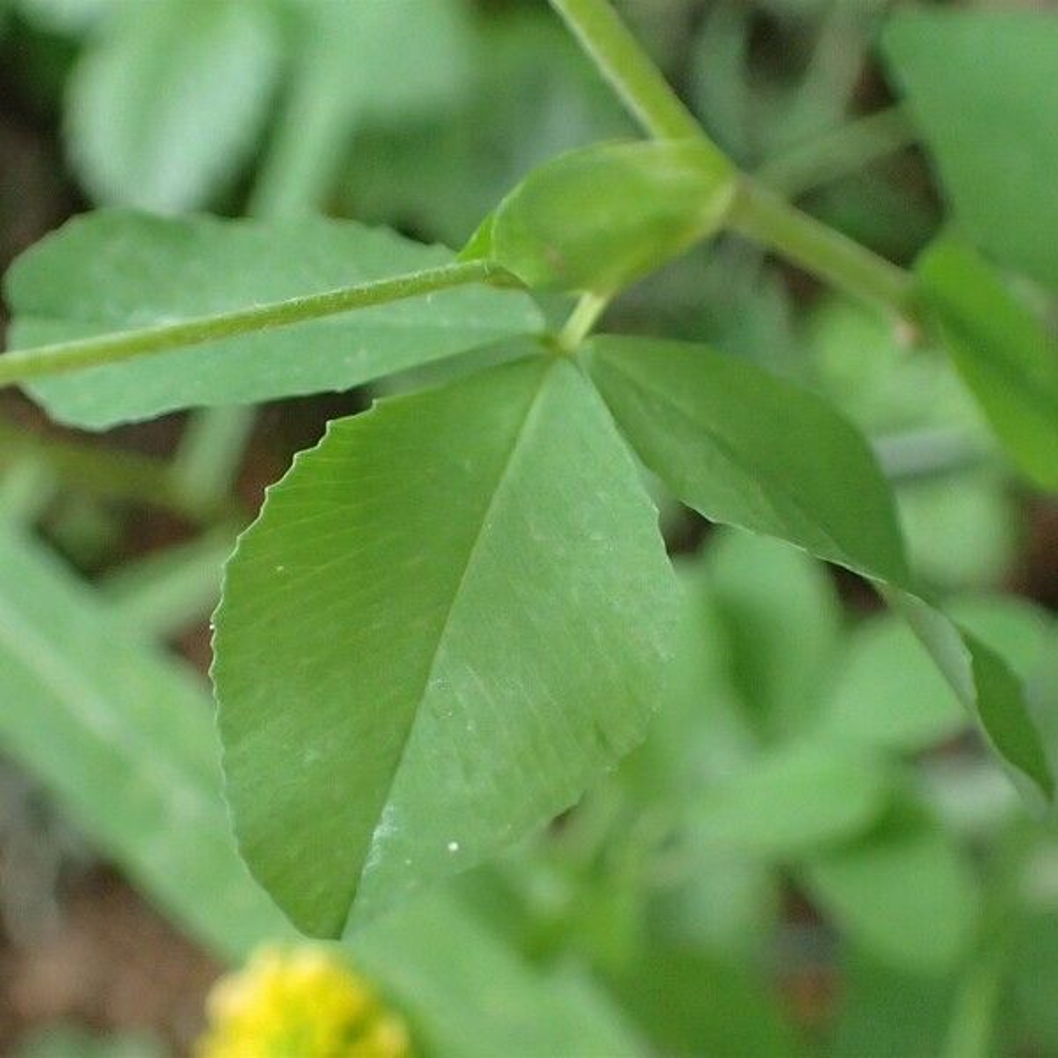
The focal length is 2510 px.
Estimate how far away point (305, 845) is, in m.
0.061
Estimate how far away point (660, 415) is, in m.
0.067
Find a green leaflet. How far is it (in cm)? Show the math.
Location: (436, 637)
Edge pixels: (283, 907), (584, 383)
Size in pixels = sqrt((584 - 283)^2 + (907 - 383)^2) = 604 px
Physical size ≈ 1.5 cm
Distance = focal length * physical size / size in pixels = 2510 * 1.5 / 604 = 6.2 cm
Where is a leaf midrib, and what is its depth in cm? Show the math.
Location: (454, 607)
Edge pixels: (342, 930), (554, 364)
Size in pixels = sqrt((554 - 342)^2 + (930 - 364)^2) = 604 px
Physical size ≈ 1.6 cm
Distance = focal length * physical size / size in pixels = 2510 * 1.6 / 604 = 6.6 cm
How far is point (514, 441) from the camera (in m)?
0.066
